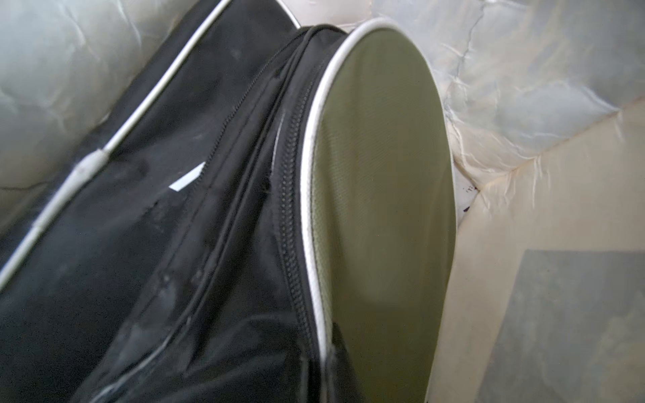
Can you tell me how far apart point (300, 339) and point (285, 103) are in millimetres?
74

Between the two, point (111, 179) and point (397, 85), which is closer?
point (111, 179)

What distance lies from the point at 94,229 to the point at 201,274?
37mm

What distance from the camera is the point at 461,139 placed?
17.8cm

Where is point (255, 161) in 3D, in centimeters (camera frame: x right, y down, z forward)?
(-2.2, -1.4, 8.3)

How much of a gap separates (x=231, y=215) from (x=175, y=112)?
0.06m

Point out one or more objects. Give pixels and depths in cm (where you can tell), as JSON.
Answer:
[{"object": "black zip case", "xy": [139, 244], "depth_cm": 7.8}, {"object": "olive case", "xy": [377, 209]}]

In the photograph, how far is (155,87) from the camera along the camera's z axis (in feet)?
0.31

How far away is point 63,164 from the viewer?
0.08 metres

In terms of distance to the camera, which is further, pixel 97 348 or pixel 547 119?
pixel 547 119

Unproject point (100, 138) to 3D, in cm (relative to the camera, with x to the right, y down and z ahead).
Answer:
(-7.9, -2.2, 8.3)

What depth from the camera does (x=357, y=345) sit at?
0.10 metres

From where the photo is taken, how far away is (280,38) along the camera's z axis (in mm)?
134

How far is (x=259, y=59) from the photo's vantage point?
12.4cm

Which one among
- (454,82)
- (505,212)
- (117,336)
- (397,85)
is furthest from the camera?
(505,212)

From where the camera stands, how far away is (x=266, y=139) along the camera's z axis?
0.09m

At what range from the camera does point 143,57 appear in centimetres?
9.8
